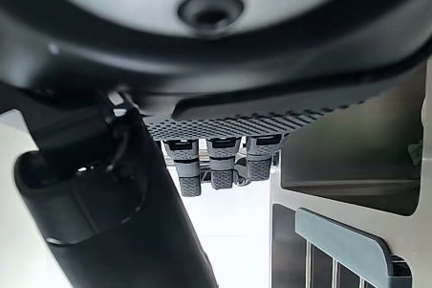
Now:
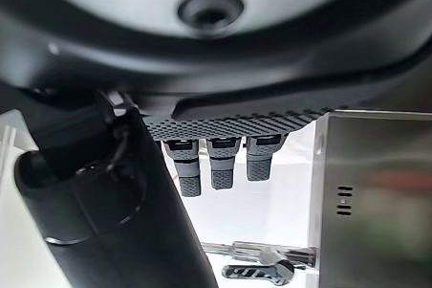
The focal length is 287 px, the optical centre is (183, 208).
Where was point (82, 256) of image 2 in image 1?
on the gripper
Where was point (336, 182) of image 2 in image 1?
hidden
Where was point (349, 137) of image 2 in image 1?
hidden
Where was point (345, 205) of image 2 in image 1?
hidden
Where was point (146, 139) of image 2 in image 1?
on the gripper
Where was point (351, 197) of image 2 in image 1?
hidden
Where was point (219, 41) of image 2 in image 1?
on the gripper
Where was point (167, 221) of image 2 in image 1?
on the gripper
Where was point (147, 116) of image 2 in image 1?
on the gripper
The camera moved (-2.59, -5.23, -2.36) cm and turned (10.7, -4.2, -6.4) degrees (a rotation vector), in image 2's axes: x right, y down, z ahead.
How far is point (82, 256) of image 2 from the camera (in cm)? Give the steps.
Match in image 1: it moves with the camera, so can't triangulate
Depth by eye ≈ 6.2 cm
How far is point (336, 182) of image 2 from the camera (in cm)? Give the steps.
Match in image 1: hidden, so can't triangulate
Depth by eye ≈ 43.3 cm
